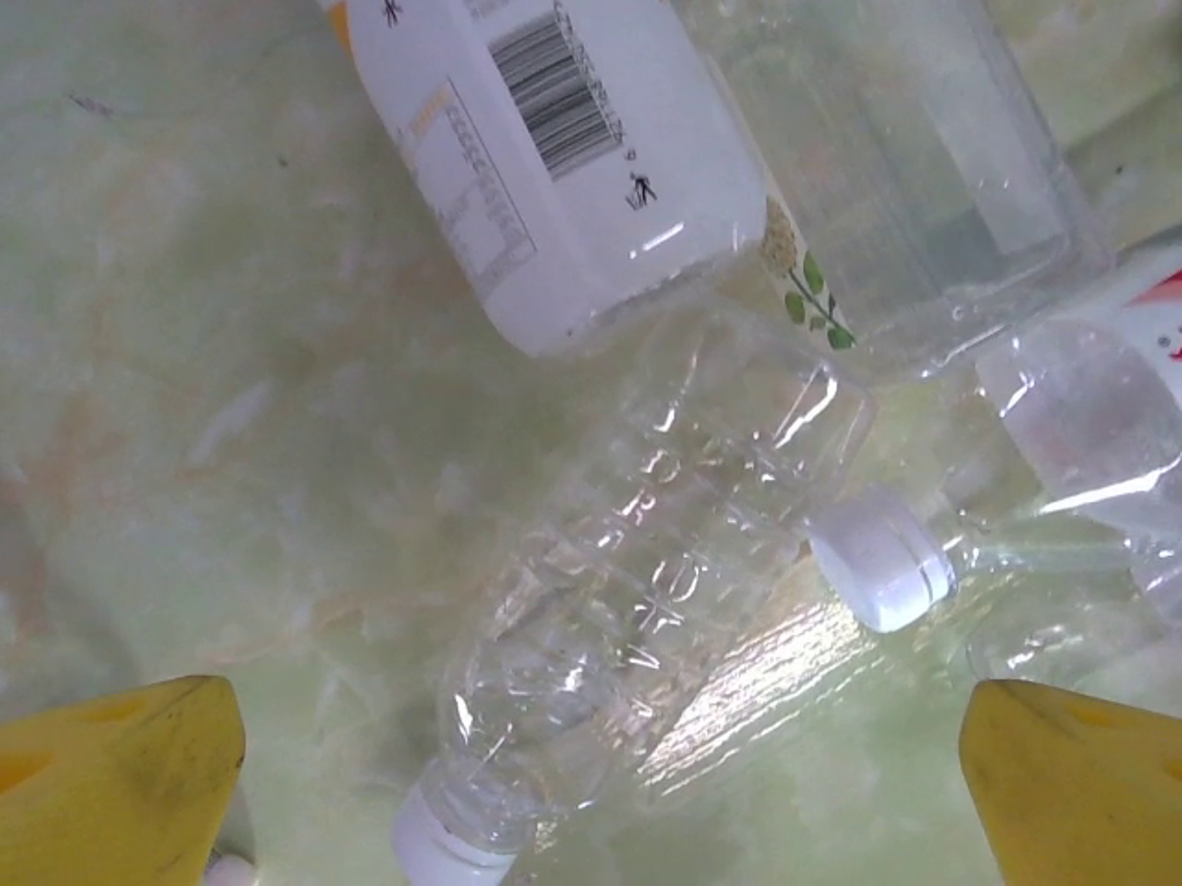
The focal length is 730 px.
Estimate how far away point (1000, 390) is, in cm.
19.1
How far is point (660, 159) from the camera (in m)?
0.13
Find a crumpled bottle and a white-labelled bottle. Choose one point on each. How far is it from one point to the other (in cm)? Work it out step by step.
Crumpled bottle: at (630, 648), depth ≈ 19.6 cm
White-labelled bottle: at (554, 167), depth ≈ 13.0 cm
Difference in the image plane ≈ 10.7 cm
Depth difference = 19.6 − 13.0 = 6.6 cm
Distance = √(difference in the image plane² + depth difference²) = √(10.7² + 6.6²) = 12.6 cm
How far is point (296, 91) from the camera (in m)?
0.19
